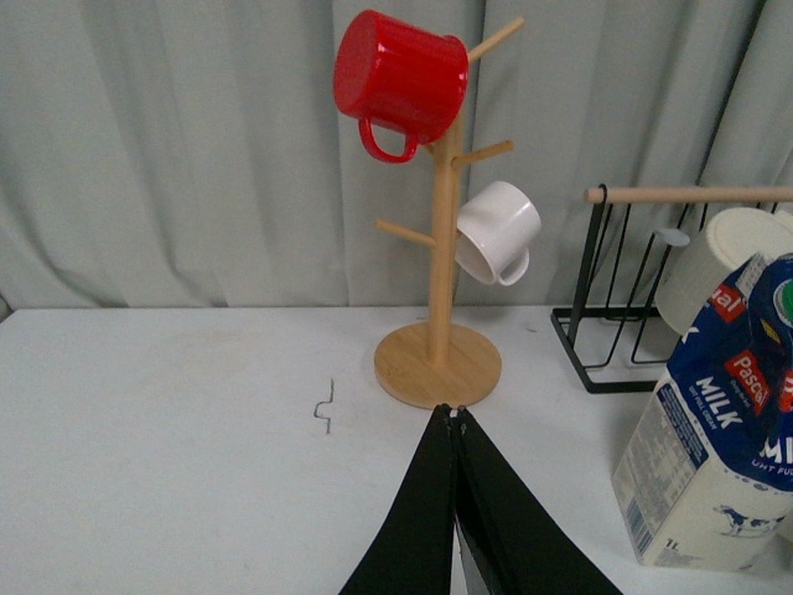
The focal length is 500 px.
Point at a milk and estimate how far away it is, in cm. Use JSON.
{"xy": [725, 436], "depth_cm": 25.5}
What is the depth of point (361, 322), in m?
0.560
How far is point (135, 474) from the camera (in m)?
0.386
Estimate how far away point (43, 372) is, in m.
0.490
